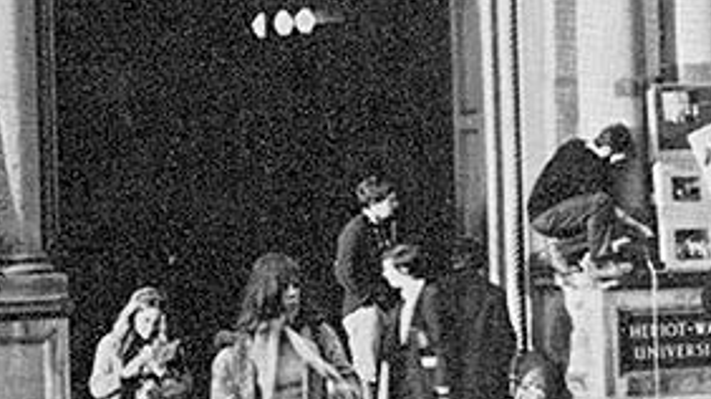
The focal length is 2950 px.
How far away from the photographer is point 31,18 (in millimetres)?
22220

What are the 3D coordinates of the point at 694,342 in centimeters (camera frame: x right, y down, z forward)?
(270, 113, 2352)

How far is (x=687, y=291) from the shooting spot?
23494 millimetres

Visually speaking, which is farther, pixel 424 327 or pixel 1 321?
pixel 1 321

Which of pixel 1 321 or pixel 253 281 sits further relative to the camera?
pixel 1 321

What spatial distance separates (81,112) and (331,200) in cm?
225

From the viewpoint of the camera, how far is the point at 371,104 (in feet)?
81.9

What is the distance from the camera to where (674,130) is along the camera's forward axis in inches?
919

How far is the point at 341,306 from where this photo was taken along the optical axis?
2422 centimetres

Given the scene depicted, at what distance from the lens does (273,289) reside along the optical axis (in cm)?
1259

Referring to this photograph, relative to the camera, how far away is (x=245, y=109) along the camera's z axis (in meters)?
24.5

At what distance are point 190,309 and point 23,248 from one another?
92.5 inches

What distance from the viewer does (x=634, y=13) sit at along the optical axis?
23.8m

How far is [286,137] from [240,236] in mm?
947

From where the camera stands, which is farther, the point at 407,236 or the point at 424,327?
the point at 407,236

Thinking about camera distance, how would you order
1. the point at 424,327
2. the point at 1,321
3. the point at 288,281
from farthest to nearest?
the point at 1,321
the point at 424,327
the point at 288,281

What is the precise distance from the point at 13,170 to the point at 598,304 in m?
4.74

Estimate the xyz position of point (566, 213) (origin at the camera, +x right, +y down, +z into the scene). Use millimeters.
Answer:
(1628, 108, 22859)

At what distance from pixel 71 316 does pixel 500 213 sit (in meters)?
3.86

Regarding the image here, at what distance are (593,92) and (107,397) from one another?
25.0 feet

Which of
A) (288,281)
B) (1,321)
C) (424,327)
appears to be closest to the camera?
(288,281)

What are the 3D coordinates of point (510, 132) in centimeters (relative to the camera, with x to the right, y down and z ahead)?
(128, -55, 2446)

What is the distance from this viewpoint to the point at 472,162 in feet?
81.4
